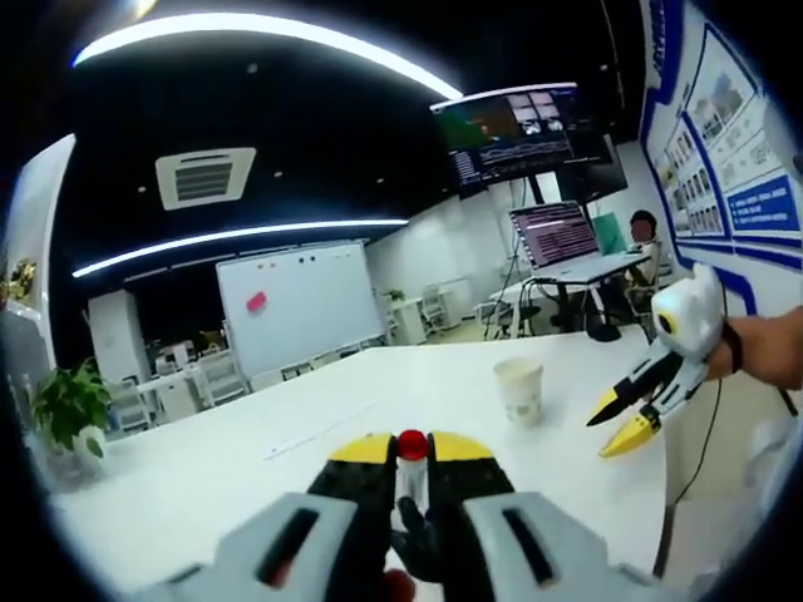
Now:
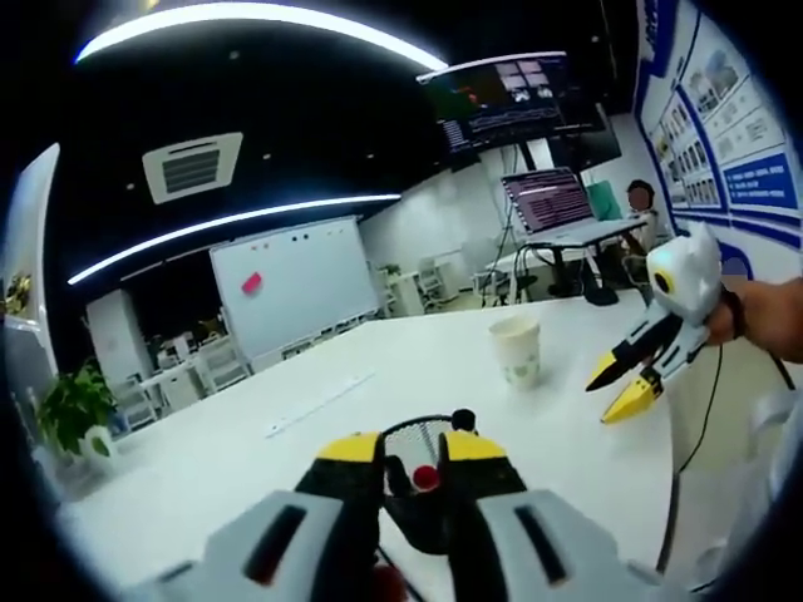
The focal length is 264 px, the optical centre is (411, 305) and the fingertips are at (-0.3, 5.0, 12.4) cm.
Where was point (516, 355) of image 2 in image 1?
[518, 395]
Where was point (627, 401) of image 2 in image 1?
[626, 437]
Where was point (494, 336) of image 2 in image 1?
[498, 376]
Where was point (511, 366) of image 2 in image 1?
[513, 405]
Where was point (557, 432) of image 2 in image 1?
[556, 467]
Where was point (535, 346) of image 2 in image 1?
[537, 386]
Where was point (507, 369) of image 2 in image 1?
[509, 408]
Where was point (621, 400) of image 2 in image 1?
[620, 436]
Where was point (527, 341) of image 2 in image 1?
[530, 382]
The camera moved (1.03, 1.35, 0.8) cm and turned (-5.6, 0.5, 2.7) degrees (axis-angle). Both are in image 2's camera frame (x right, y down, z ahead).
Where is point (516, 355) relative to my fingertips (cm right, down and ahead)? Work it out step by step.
In image 1: (518, 395)
Lens distortion: small
Without the rotation = (518, 395) rotated by (5.6, -0.5, -2.7) degrees = (516, 362)
Disparity in y = 362 − 355 = 7 px, too small to triangulate
Depth by eye ≈ 32.6 cm
Right of the camera ≈ 13.9 cm
Down from the camera ≈ 6.7 cm
Offset = (right, down, depth) − fingertips = (13.9, 6.7, 32.6) − (-0.3, 5.0, 12.4) = (14.2, 1.7, 20.2) cm
If I closed now, would that point be between the fingertips? no
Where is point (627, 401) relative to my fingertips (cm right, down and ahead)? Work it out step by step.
In image 1: (626, 437)
Lens distortion: too large to triangulate
Depth by eye ≈ 15.9 cm
Right of the camera ≈ 18.8 cm
Down from the camera ≈ 8.4 cm
Offset = (right, down, depth) − fingertips = (18.8, 8.4, 15.9) − (-0.3, 5.0, 12.4) = (19.1, 3.4, 3.5) cm
If I closed now, would that point be between the fingertips? no
